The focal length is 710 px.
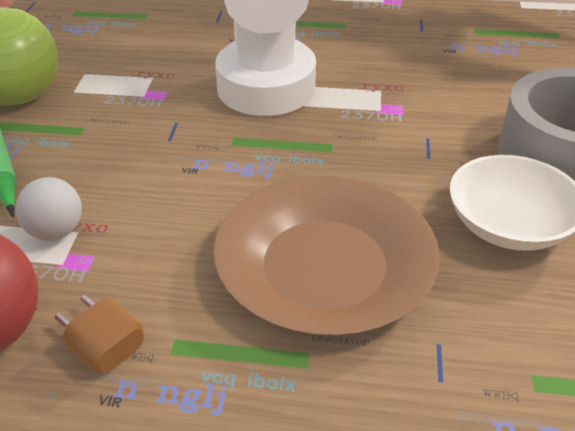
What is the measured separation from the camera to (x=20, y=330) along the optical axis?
1.292 ft

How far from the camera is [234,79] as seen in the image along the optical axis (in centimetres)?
57.4

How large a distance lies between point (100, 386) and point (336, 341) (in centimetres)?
13.8

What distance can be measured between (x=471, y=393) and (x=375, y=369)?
53 millimetres

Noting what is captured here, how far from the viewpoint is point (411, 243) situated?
0.460 meters

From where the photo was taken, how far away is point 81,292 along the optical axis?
445mm

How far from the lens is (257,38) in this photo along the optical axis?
55.9 centimetres

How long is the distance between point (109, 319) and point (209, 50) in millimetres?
351

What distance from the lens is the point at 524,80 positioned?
54.1 cm

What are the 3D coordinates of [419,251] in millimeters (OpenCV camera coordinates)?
(84, 23, 452)

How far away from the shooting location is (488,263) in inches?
18.32

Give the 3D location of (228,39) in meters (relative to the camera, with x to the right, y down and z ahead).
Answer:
(-0.058, -0.172, 0.690)

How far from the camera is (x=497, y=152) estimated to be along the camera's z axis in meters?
0.554

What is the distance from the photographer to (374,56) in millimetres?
665

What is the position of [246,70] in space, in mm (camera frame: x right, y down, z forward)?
(-33, -119, 579)
